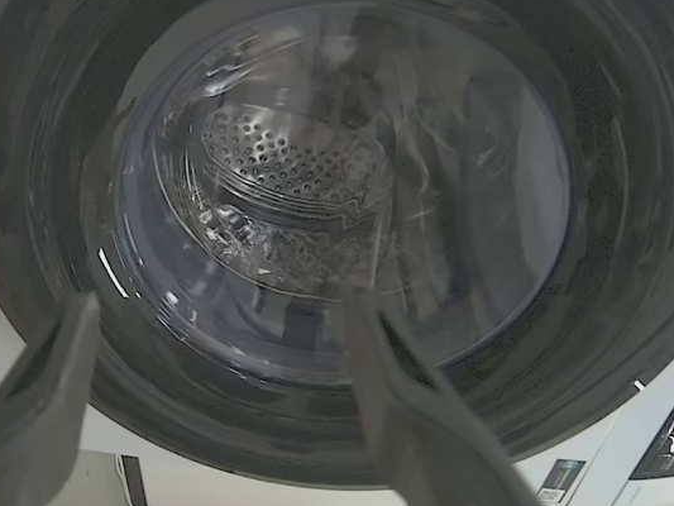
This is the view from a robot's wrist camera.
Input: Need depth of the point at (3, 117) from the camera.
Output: 337mm
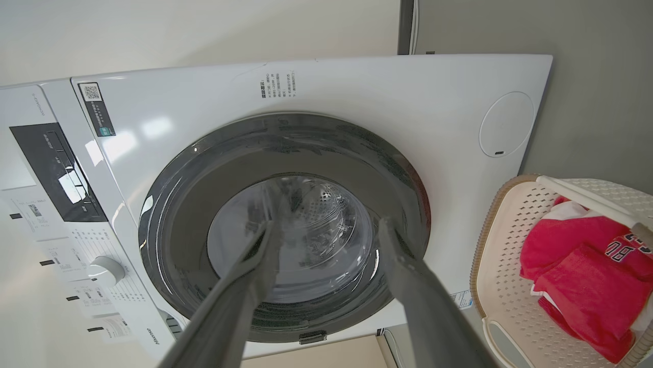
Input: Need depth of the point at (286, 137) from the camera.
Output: 291mm
